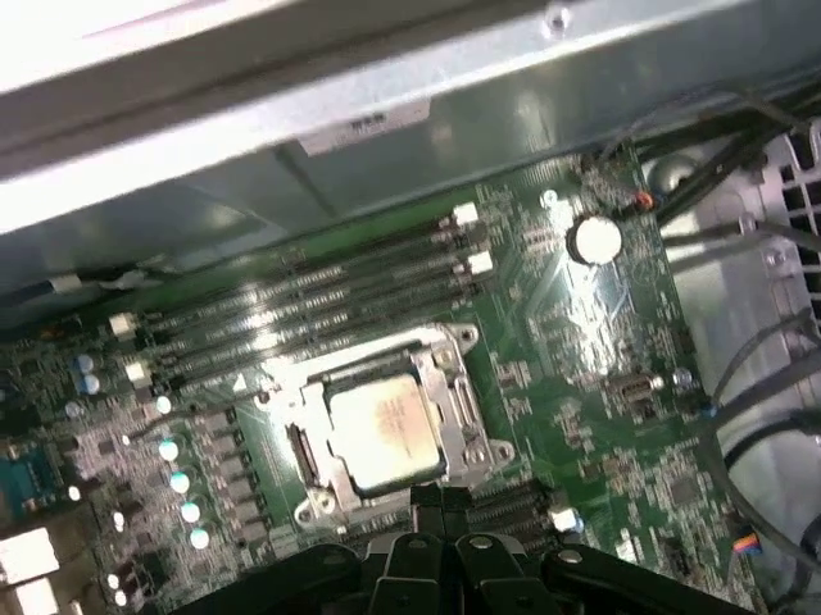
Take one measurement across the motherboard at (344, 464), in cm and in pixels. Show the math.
Physical size ≈ 28.4 cm
Edge pixels: (98, 528), (696, 374)
Size in the image = √((696 - 98)² + (528 - 374)²) = 618 px
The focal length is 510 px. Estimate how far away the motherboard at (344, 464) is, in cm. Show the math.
Depth = focal length × physical size / size in the image = 510 × 28.4 / 618 = 23.4 cm
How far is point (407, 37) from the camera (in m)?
0.075
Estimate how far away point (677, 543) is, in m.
0.236
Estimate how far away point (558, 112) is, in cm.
15.5
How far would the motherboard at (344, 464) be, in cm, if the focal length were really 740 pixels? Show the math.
Depth = focal length × physical size / size in the image = 740 × 28.4 / 618 = 34.0 cm
